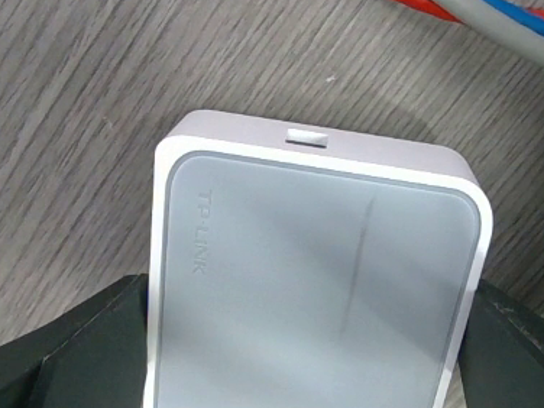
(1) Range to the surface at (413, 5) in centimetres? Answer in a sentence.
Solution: The distance between the lens and the surface at (413, 5) is 13.9 centimetres.
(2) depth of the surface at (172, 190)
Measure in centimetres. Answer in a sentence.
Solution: In this image, the depth of the surface at (172, 190) is roughly 12.8 centimetres.
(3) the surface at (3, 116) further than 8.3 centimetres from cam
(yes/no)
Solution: Yes
